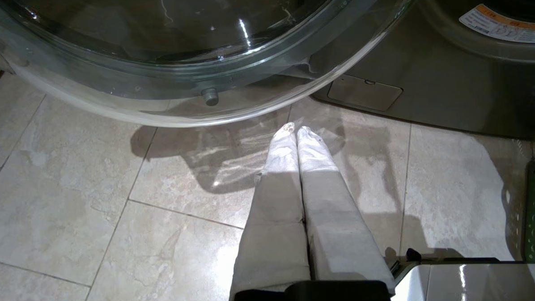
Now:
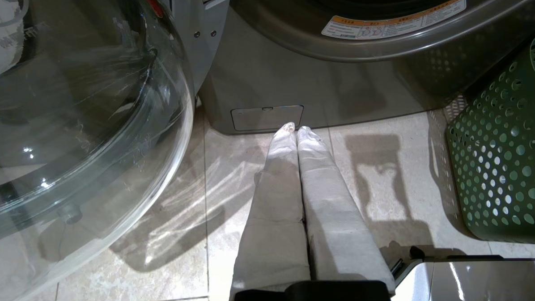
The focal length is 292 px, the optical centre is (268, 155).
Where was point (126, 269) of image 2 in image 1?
[195, 185]
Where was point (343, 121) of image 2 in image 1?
[428, 121]
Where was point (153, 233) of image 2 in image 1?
[226, 162]
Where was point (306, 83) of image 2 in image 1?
[419, 66]
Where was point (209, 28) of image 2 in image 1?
out of view
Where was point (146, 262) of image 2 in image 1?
[213, 185]
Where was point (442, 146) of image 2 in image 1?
[522, 176]
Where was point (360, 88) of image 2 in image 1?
[465, 89]
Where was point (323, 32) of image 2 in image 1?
[461, 18]
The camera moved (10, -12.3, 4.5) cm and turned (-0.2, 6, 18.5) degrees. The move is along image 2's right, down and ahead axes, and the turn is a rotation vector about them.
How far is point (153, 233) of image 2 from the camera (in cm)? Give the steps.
In image 1: (226, 162)
Lens distortion: small
Without the rotation = (226, 162) rotated by (0.2, -6, -18.5) degrees = (199, 179)
Parallax in y = 179 - 233 = -54 px
Pixels from centre = 179 - 155 = 24 px
Depth = (focal length * move down - pixels from centre * move ahead) / parallax = (292 * (-12.3) - 24 * 4.5) / (-54) = (-3591.6 - 108) / (-54) = -3699.6 / (-54) = 68.5 cm
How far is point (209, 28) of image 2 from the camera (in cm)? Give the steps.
In image 1: out of view, so can't triangulate
Depth by eye: about 31.6 cm
